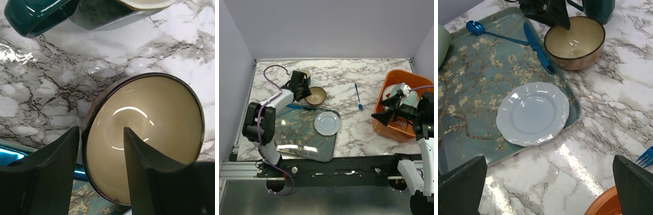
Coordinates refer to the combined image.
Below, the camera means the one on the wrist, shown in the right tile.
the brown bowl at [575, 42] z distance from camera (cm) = 53.3
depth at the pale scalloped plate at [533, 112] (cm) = 47.0
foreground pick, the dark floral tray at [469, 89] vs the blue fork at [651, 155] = blue fork
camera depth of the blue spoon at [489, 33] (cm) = 63.6
